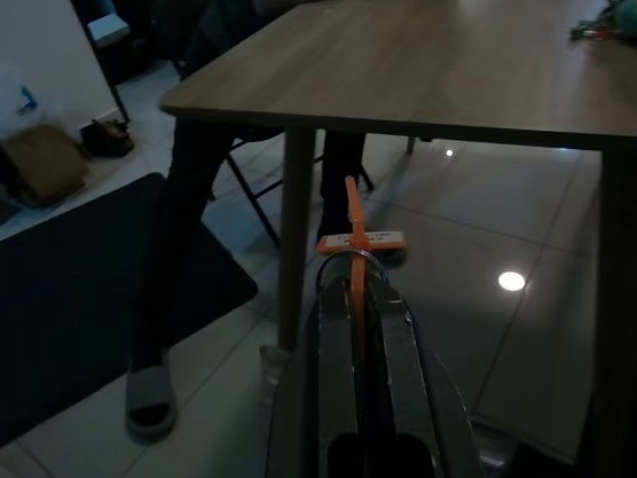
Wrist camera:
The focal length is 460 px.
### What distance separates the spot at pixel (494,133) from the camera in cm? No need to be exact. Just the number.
43

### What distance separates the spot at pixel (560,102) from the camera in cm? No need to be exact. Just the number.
43

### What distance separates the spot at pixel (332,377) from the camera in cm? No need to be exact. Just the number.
7

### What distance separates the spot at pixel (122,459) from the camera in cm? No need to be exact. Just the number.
96

